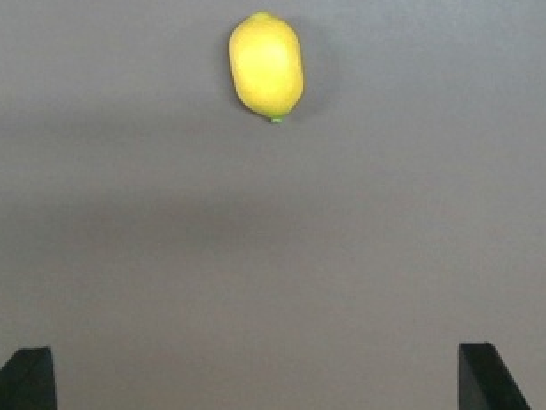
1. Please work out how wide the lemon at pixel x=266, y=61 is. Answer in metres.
0.054
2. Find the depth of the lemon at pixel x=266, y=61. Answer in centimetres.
54.2
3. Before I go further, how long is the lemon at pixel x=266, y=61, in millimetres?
90
